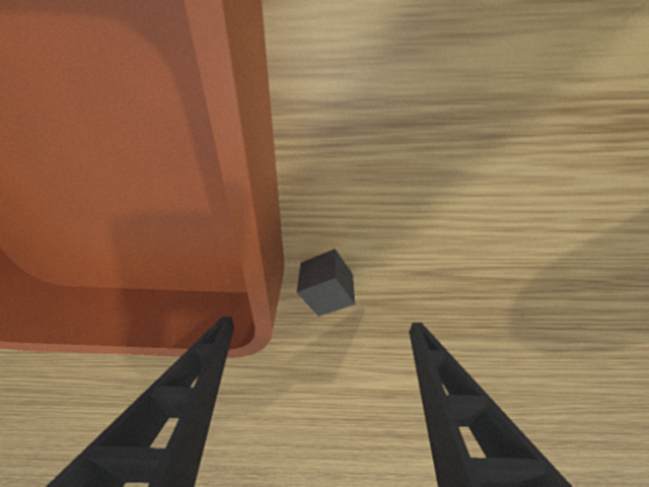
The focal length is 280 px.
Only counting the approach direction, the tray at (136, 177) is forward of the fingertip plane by 0.024 m.
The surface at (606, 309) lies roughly 0.144 m from the fingertips.
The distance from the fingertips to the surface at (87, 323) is 0.099 m.
